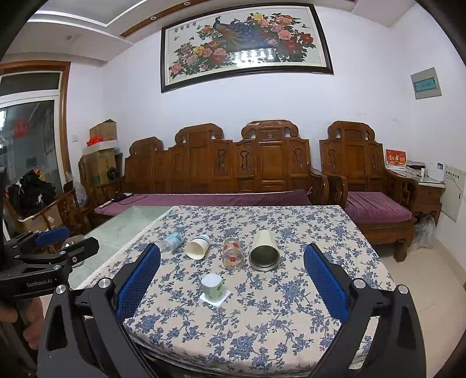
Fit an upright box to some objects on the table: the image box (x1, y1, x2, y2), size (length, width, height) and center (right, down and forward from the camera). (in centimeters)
1. white paper cup: [201, 273, 225, 302], [4.8, 3.9, 6.1], [-4.6, 24.7, 38.9] cm

